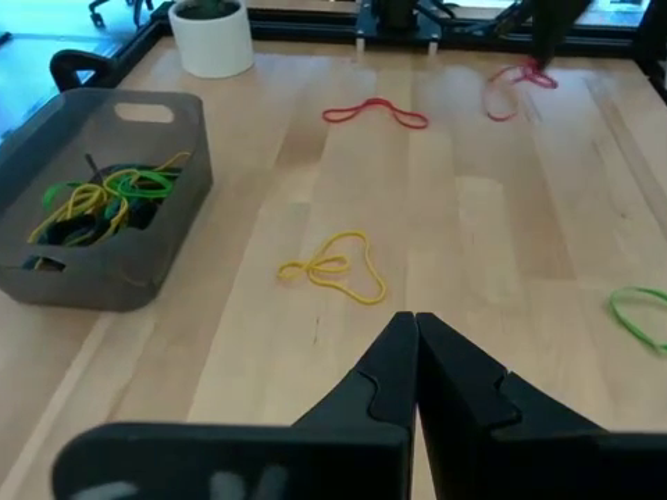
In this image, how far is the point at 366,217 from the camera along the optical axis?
421 mm

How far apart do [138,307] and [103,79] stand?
1.251 ft

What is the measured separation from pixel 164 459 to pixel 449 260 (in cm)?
36.4

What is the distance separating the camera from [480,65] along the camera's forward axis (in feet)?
2.077

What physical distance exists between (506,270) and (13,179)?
1.369 feet

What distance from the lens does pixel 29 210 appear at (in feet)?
1.325

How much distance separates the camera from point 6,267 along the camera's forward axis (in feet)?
1.056

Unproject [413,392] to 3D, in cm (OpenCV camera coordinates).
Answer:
(1.2, 2.2, 6.7)

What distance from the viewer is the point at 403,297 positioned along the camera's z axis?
1.168 feet

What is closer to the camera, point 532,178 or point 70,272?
point 70,272

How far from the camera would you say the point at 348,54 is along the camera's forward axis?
26.10 inches

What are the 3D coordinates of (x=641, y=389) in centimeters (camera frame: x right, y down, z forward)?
(21.2, 9.6, 29.5)

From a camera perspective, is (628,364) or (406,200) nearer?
(628,364)

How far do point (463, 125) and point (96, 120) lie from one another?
391 mm

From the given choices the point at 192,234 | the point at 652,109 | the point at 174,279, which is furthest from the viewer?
the point at 652,109

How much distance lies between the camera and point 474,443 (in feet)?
0.196

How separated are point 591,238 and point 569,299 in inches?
3.23

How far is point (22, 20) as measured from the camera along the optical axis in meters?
3.103

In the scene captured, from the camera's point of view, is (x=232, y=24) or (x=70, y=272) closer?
(x=70, y=272)

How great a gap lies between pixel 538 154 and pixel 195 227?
1.209 feet

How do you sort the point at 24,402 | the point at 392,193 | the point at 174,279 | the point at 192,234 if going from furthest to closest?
1. the point at 392,193
2. the point at 192,234
3. the point at 174,279
4. the point at 24,402

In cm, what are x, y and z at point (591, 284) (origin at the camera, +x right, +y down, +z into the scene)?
(21.4, 2.8, 35.9)

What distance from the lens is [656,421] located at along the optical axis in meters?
0.280
